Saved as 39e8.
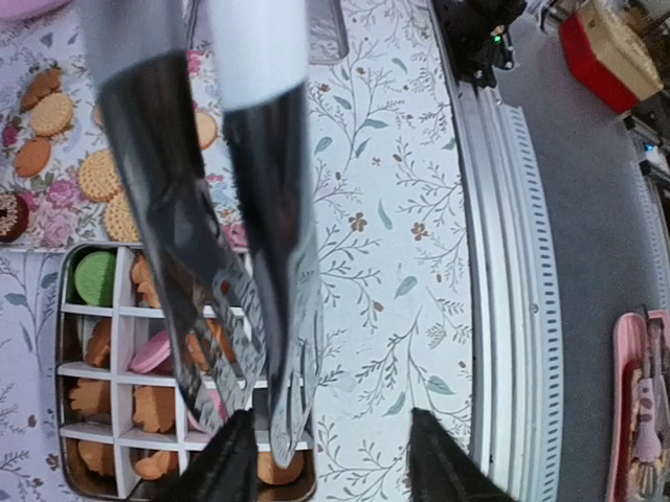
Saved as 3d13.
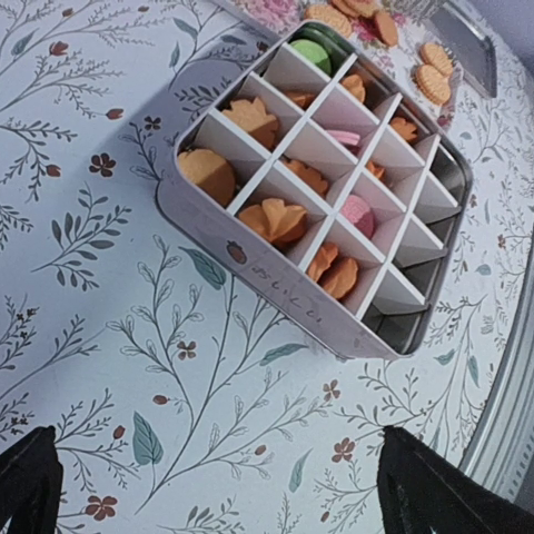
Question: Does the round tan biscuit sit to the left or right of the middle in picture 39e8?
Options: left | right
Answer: left

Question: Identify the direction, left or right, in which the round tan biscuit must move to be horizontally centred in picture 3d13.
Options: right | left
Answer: left

